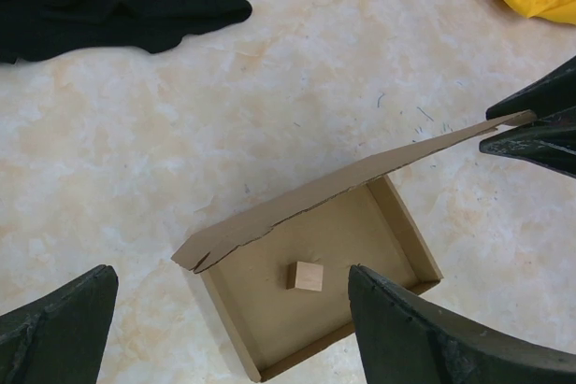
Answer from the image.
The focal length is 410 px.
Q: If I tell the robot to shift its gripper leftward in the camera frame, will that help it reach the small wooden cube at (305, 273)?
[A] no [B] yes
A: A
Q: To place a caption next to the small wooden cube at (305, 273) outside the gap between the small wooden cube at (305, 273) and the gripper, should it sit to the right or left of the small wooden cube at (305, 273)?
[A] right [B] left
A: A
